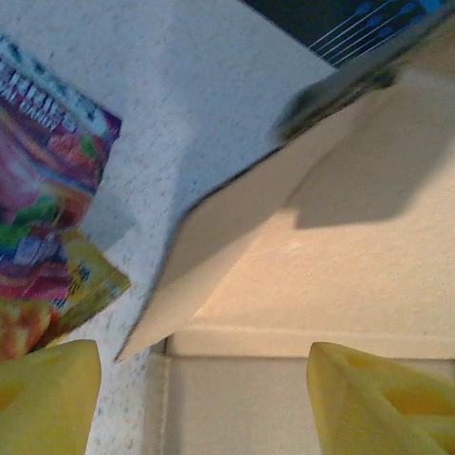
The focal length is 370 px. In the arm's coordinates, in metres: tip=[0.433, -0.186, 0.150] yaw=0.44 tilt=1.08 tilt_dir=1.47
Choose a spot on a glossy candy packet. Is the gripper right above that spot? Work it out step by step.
Glossy candy packet: at (3, 147)
Spot straight below the gripper: (19, 367)
Gap right in the image ≈ -0.041 m
Gap up in the image ≈ 0.088 m
Image right, in the arm's axes = (cos(yaw), sin(yaw)) = (cos(0.44), sin(0.44)) = (0.905, 0.426)
Image up, in the arm's axes = (-sin(yaw), cos(yaw)) = (-0.426, 0.905)
Move = gap right · image right + gap up · image up = -0.041 · (0.905, 0.426) + 0.088 · (-0.426, 0.905) = (-0.075, 0.062) m
Goal = tip + move = (0.433, -0.186) + (-0.075, 0.062) = (0.358, -0.124) m
Distance to move = √((-0.075)² + 0.062²) = 0.097 m
Lined up (within 0.02 m)? 0.097 ≥ 0.02, so no
